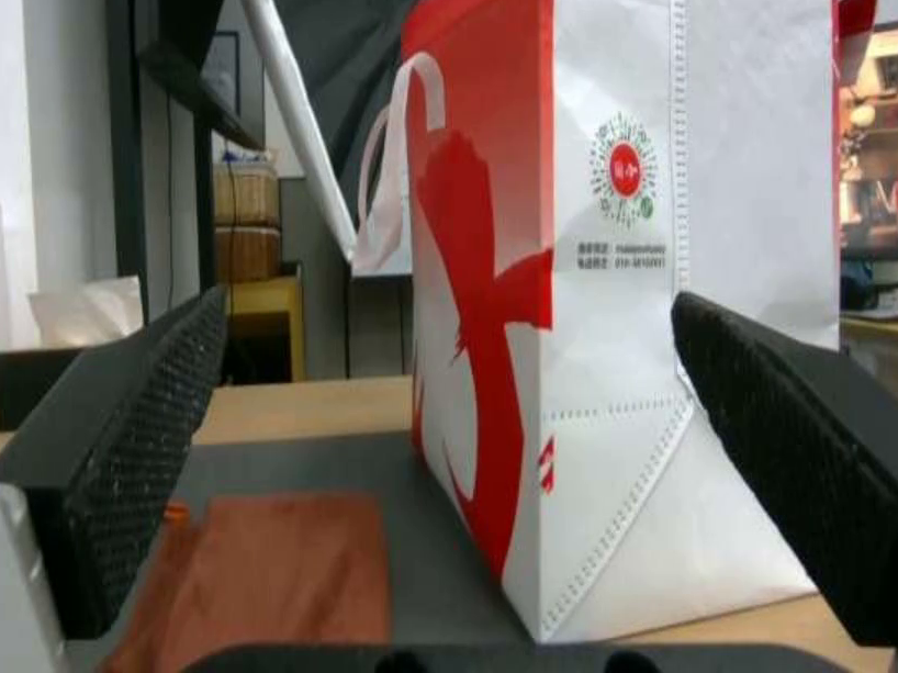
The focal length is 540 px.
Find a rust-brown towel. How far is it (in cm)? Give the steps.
Position in the image: (278, 567)
Endpoints: (140, 592), (385, 558)
Apparent size = √((385 − 140)² + (592 − 558)²) = 247 px
Real size ≈ 15.4 cm
Depth = focal length × real size ÷ apparent size = 540 × 15.4 ÷ 247 = 33.7 cm
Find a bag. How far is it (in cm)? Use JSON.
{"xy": [615, 133], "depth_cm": 27.6}
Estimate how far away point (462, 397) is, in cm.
35.4
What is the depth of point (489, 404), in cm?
31.9
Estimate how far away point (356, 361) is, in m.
2.937
